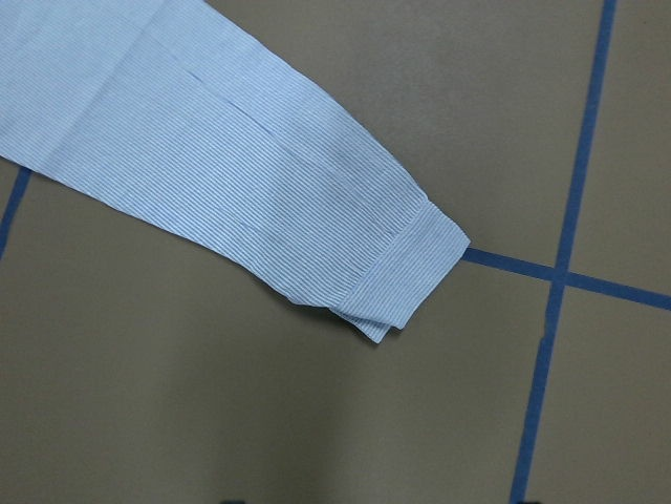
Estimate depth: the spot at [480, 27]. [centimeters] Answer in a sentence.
From where the picture was taken, the spot at [480, 27] is about 37.0cm away.
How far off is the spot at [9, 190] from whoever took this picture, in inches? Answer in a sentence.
In this image, the depth of the spot at [9, 190] is roughly 14.1in.
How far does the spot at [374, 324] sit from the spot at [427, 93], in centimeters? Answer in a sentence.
The straight-line distance between the spot at [427, 93] and the spot at [374, 324] is 17.6cm.
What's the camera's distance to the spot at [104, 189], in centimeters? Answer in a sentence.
Measured from the camera, the spot at [104, 189] is 35.6cm away.
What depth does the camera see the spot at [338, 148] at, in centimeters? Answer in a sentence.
The spot at [338, 148] appears at a camera distance of 35.9cm.
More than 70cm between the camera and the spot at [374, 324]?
no
